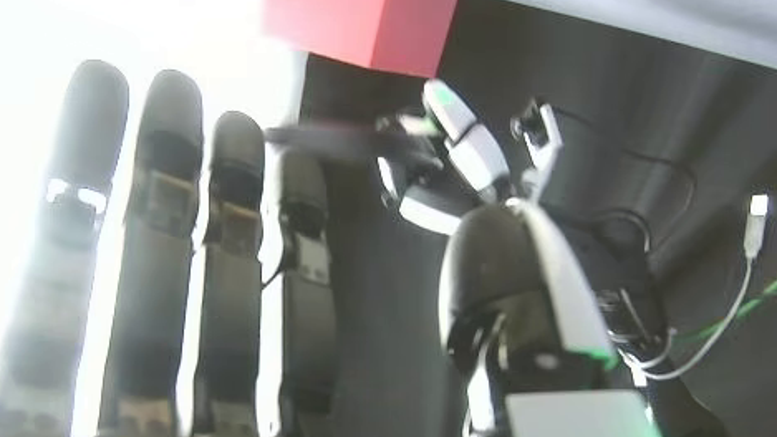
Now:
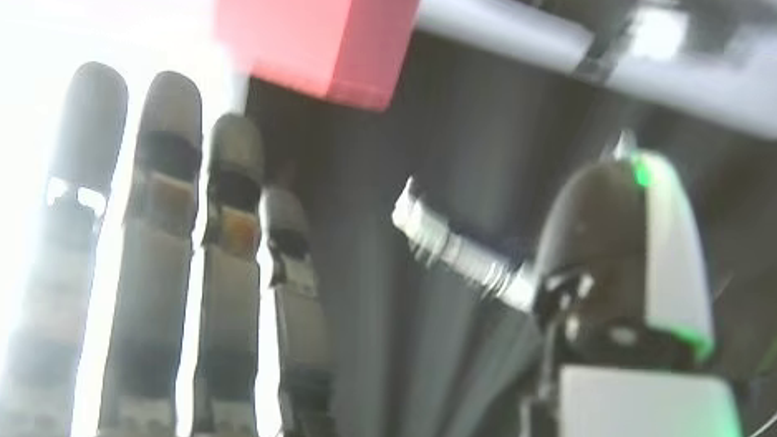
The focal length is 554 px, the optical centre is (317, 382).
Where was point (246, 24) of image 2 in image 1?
[291, 18]
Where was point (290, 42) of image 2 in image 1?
[331, 32]
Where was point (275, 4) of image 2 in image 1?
out of view
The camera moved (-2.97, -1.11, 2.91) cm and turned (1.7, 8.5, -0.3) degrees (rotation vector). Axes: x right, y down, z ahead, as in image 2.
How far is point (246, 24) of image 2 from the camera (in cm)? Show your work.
In image 1: (291, 18)
Lens distortion: small
Corrected for the turn = (291, 18) rotated by (-1.7, -8.5, 0.3) degrees = (211, 35)
Parallax in x = 211 − 246 = -35 px
Pixels from centre = 211 − 317 = -106 px
Depth = (focal length × move right − pixels from centre × move ahead) ÷ parallax = (554 × (-2.97) − (-106) × 2.91) ÷ (-35) = (-1645.38 − (-308.46)) ÷ (-35) = -1336.92 ÷ (-35) = 38.2 cm
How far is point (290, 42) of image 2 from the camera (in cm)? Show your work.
In image 1: (331, 32)
Lens distortion: small
Corrected for the turn = (331, 32) rotated by (-1.7, -8.5, 0.3) degrees = (251, 52)
Parallax in x = 251 − 290 = -39 px
Pixels from centre = 251 − 317 = -66 px
Depth = (focal length × move right − pixels from centre × move ahead) ÷ parallax = (554 × (-2.97) − (-66) × 2.91) ÷ (-39) = (-1645.38 − (-192.06)) ÷ (-39) = -1453.32 ÷ (-39) = 37.3 cm
